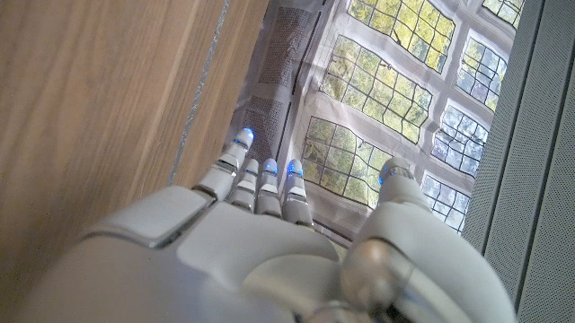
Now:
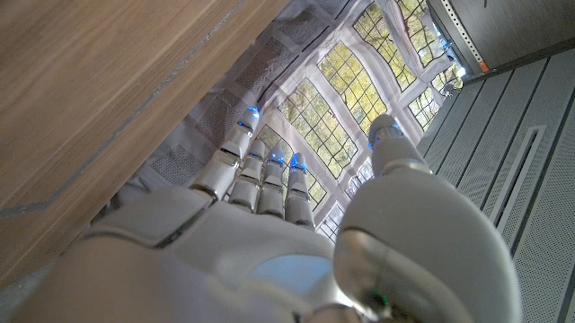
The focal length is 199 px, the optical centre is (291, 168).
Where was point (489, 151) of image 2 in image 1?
out of view
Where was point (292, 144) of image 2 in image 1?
[351, 125]
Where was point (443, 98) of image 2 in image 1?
out of view
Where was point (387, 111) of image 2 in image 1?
[456, 27]
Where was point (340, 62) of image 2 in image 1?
out of view
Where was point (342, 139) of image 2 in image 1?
[409, 91]
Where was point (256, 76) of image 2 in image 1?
[280, 64]
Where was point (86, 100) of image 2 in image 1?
[101, 202]
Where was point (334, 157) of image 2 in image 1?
[405, 118]
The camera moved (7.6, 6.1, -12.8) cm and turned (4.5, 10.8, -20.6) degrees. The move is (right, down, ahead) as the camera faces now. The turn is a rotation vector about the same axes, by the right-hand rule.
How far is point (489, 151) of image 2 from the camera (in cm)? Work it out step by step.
In image 1: out of view, so can't triangulate
Depth by eye ≈ 149.1 cm
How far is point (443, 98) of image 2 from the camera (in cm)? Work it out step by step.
In image 1: out of view, so can't triangulate
Depth by eye ≈ 104.2 cm
